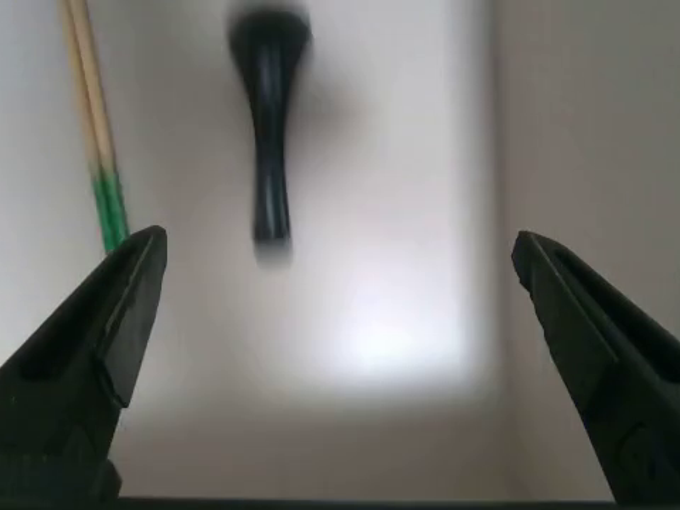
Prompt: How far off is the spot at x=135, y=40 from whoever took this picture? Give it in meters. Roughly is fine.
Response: I'd estimate 0.22 m.

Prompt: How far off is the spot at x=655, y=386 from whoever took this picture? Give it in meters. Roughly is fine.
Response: I'd estimate 0.08 m.

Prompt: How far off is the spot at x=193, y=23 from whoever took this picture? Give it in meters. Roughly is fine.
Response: I'd estimate 0.22 m.

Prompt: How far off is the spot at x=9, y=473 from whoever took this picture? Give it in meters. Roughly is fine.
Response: I'd estimate 0.06 m.

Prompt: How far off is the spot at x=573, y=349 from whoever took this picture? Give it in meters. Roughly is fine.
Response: I'd estimate 0.10 m.

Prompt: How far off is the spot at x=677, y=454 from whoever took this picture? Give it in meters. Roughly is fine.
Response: I'd estimate 0.08 m.

